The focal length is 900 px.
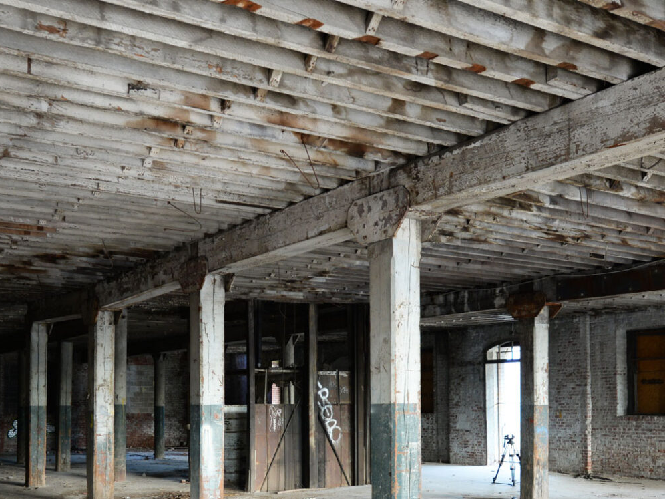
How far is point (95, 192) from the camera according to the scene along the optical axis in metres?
8.16

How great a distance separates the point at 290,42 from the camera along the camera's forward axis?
197 inches

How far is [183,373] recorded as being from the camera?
2875 cm

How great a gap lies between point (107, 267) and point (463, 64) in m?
8.40

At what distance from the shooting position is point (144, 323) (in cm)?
2016

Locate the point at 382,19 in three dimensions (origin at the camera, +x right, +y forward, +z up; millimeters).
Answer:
(270, 4957, 1265)

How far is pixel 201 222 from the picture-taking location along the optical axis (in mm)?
9690

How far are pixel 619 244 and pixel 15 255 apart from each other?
764 cm

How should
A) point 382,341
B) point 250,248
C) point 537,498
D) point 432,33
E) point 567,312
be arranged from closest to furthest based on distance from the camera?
point 432,33, point 382,341, point 250,248, point 537,498, point 567,312

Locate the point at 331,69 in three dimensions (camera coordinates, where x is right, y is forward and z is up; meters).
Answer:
(-0.01, 5.52, 1.11)

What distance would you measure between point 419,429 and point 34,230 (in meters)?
5.06

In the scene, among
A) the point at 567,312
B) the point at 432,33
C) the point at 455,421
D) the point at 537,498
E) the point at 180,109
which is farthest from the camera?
the point at 455,421

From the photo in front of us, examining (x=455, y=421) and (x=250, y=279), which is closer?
(x=250, y=279)

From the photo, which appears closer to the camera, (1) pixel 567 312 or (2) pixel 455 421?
(1) pixel 567 312

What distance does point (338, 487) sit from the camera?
16062 mm

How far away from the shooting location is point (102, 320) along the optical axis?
550 inches

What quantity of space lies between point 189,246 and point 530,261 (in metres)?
4.67

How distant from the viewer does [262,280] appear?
1386cm

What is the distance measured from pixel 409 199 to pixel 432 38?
2294 mm

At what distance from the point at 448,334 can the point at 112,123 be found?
16642 millimetres

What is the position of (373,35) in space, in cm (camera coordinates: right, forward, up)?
(22, 493, 117)

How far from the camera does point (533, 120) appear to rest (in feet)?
20.6
